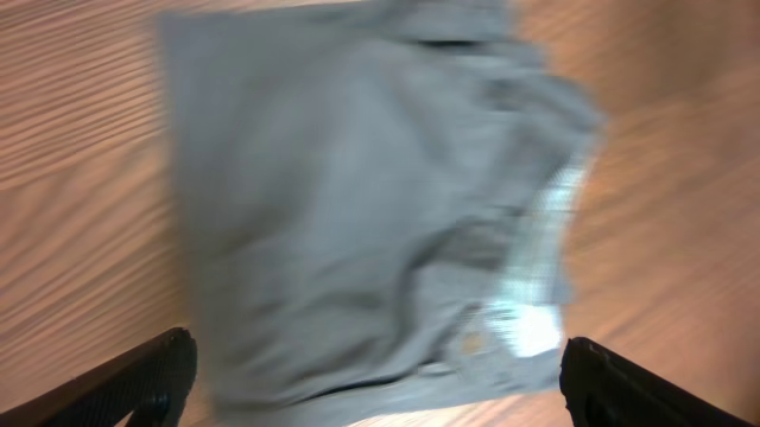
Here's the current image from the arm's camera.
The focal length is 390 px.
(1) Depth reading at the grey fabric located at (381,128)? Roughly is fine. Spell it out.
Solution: twenty-seven centimetres
